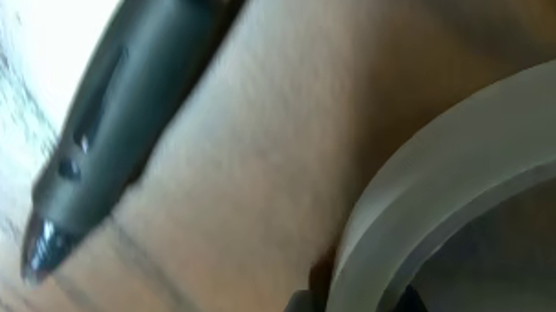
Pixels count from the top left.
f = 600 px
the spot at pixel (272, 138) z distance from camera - 0.09 meters
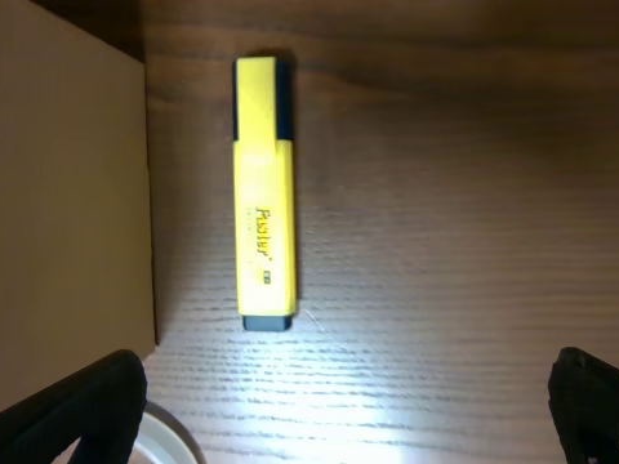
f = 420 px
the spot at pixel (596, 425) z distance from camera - 0.07 meters
